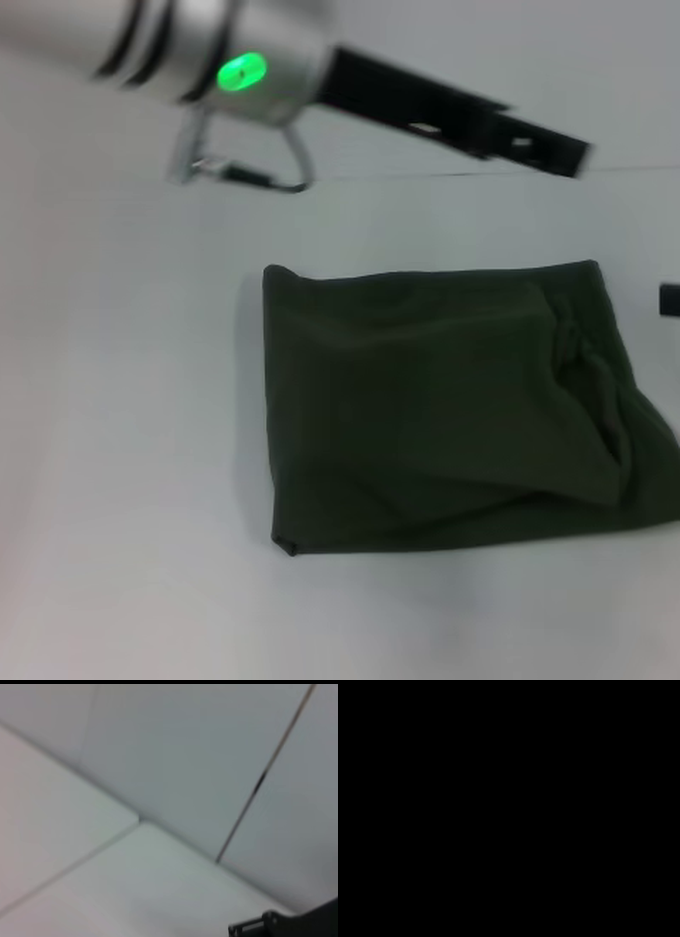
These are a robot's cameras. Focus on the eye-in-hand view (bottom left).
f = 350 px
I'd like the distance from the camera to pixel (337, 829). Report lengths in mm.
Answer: 594
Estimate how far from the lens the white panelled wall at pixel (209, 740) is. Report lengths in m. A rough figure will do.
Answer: 0.63
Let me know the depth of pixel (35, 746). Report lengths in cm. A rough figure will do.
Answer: 80
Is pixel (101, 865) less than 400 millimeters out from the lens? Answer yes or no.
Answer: No
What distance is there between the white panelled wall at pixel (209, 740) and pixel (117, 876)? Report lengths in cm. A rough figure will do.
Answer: 29
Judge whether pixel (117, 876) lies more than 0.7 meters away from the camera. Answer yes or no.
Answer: No
